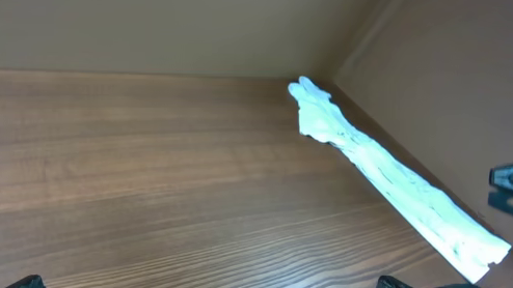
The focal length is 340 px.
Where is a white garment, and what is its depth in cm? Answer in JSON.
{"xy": [378, 177], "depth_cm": 81.4}
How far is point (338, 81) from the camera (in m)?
1.150
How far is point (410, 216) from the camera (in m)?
0.748
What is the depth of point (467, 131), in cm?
84.4
